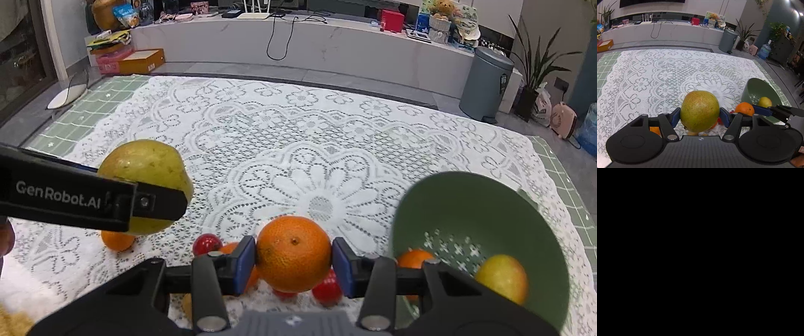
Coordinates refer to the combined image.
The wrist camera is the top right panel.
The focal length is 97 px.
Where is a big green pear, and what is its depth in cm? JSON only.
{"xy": [700, 111], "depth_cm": 11.8}
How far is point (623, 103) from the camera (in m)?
0.23
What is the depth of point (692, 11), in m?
1.38
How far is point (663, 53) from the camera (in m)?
0.46
